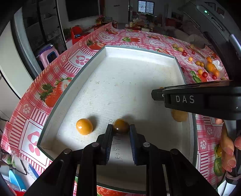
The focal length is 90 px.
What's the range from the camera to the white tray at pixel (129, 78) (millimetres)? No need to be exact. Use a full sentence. Along the camera's viewing axis, the white tray at pixel (129, 78) is 191 mm out.
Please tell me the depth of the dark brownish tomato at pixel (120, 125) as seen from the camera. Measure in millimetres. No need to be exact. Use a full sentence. Looking through the camera, the dark brownish tomato at pixel (120, 125) is about 113 mm away.
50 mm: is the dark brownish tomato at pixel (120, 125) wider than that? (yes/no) No.
